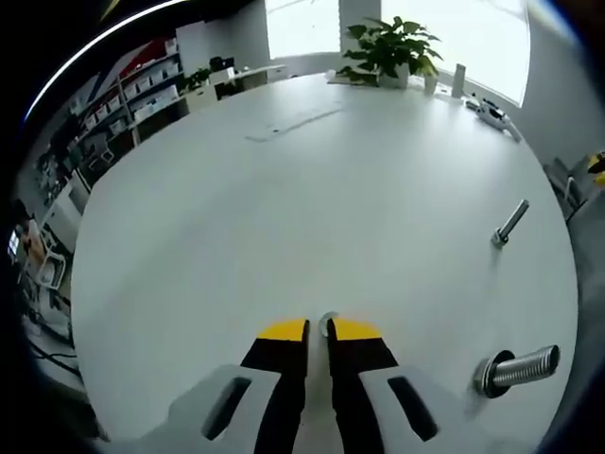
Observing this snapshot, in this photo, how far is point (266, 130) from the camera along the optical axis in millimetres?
336

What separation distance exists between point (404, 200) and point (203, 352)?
23.1 cm

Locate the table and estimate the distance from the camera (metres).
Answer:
(312, 189), 0.213 metres

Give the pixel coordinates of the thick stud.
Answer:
(518, 369)

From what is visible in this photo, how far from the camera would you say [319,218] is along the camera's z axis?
7.32 inches

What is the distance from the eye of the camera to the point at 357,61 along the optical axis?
1.829 feet

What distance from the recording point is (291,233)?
17.6cm

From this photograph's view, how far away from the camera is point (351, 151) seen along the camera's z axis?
0.261 metres

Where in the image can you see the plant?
(389, 47)

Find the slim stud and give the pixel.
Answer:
(509, 223)

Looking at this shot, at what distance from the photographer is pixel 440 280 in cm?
13.6

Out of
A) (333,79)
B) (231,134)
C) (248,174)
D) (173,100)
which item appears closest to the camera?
(248,174)

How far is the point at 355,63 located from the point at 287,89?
0.289 meters

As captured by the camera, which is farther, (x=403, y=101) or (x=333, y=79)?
(x=333, y=79)

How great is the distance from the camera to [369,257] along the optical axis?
0.511 feet

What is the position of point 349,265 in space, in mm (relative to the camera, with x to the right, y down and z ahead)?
(26, 27, 153)

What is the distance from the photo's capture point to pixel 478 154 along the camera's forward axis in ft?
0.895

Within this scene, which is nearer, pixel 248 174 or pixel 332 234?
pixel 332 234

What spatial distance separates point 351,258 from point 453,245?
0.333ft

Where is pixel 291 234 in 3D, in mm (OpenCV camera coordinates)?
(-21, 3, 176)
